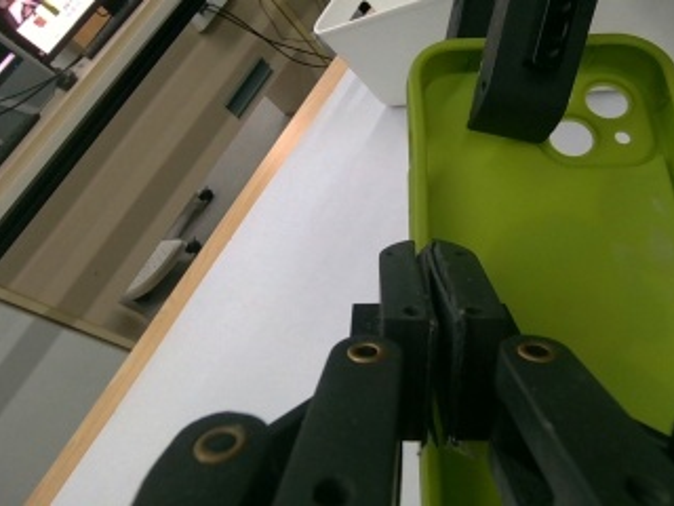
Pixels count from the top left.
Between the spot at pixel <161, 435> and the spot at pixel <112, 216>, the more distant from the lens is the spot at pixel <112, 216>.
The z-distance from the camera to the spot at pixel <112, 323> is 1.5 meters.
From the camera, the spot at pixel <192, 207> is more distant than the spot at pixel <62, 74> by 0.9 meters.
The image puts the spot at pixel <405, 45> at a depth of 0.3 meters.
